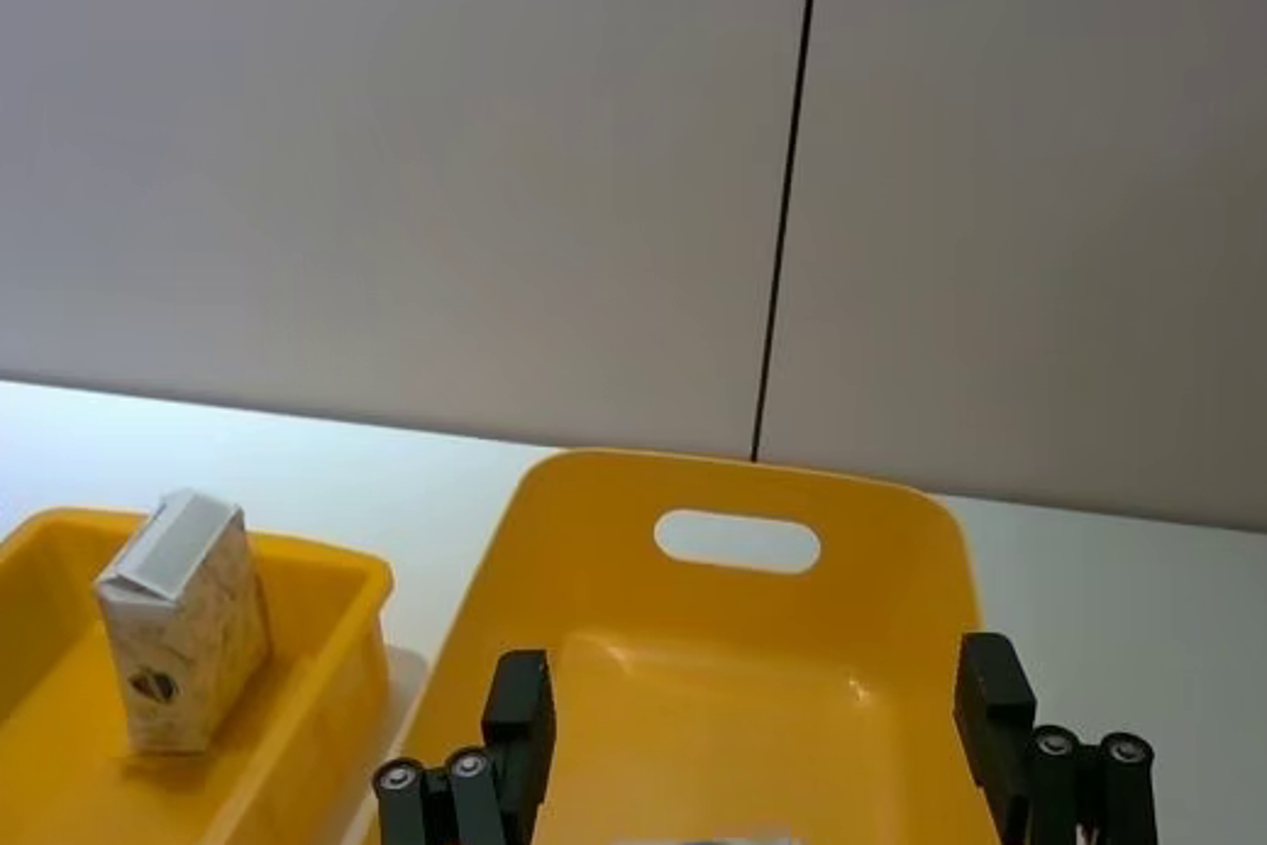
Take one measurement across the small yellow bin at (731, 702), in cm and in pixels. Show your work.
Actual size ≈ 17.3 cm
Opposite edges: (695, 459), (711, 835)
Apparent size = sqrt((711 - 695)^2 + (835 - 459)^2) = 376 px
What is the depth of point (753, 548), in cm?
59.3
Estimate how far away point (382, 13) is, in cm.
48.6
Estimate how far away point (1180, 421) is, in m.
0.610
